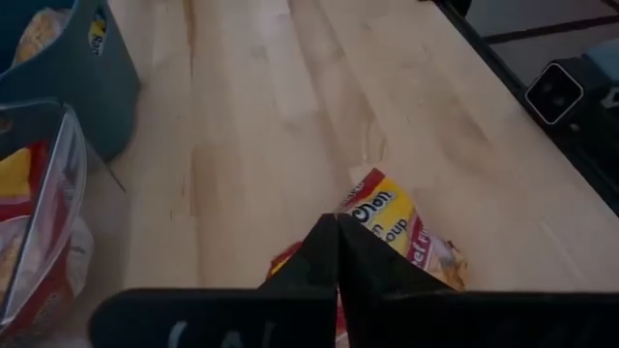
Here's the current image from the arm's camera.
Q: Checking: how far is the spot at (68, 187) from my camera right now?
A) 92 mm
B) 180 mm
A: B) 180 mm
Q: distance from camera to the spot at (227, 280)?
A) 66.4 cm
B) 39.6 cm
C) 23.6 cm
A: C) 23.6 cm
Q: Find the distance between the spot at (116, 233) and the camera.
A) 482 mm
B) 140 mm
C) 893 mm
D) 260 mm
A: D) 260 mm
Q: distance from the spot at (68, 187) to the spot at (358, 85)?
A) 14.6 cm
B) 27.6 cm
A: B) 27.6 cm
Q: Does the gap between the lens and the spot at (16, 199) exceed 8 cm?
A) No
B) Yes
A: B) Yes
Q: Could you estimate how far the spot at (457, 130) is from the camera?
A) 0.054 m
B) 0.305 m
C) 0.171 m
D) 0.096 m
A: B) 0.305 m
